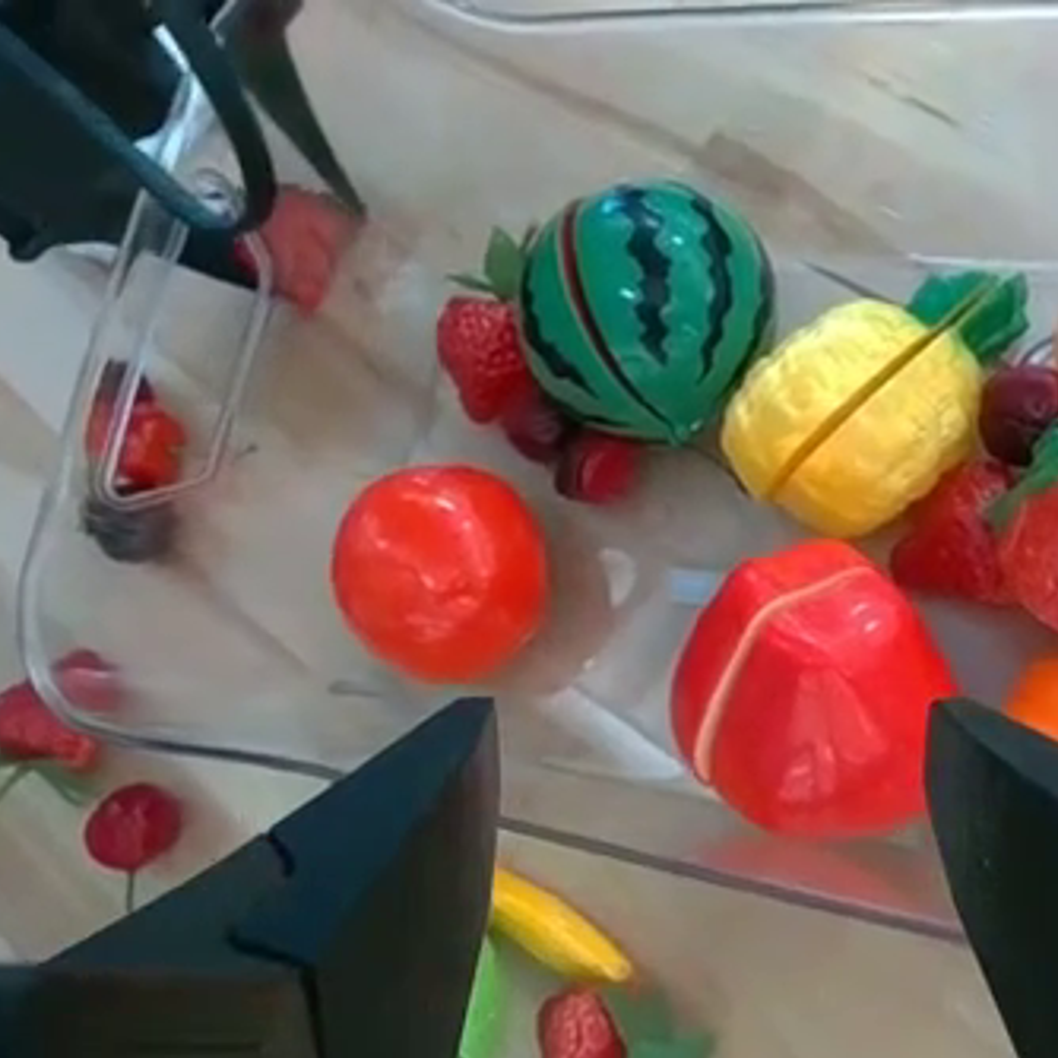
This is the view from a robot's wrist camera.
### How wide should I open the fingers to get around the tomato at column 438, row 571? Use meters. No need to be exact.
About 0.05 meters.

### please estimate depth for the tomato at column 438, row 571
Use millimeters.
About 245 millimeters.

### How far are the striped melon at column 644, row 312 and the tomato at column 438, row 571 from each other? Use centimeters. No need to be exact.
About 8 centimeters.

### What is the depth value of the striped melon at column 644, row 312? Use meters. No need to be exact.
About 0.24 meters.

